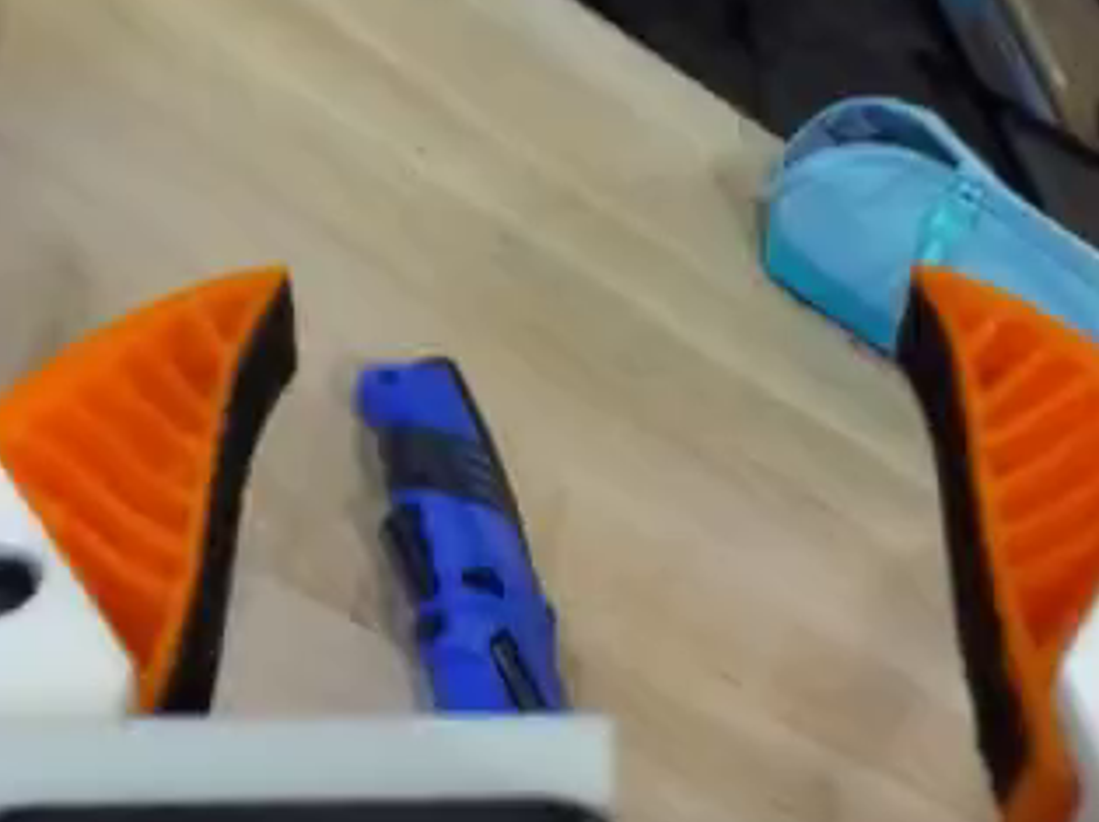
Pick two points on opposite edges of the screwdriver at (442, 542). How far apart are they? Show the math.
Physical span: about 5.3 cm
Edge pixels: (388, 557), (520, 522)
Span in pixels = sqrt((520 - 388)^2 + (557 - 522)^2) = 137 px
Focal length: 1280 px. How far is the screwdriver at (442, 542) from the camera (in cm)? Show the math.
Distance = focal length * physical span / span in pixels = 1280 * 5.3 / 137 = 49.5 cm
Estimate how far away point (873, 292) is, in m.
0.623
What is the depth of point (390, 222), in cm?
56.6
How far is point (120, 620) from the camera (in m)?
0.120
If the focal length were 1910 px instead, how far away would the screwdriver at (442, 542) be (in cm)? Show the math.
Distance = focal length * physical span / span in pixels = 1910 * 5.3 / 137 = 73.9 cm
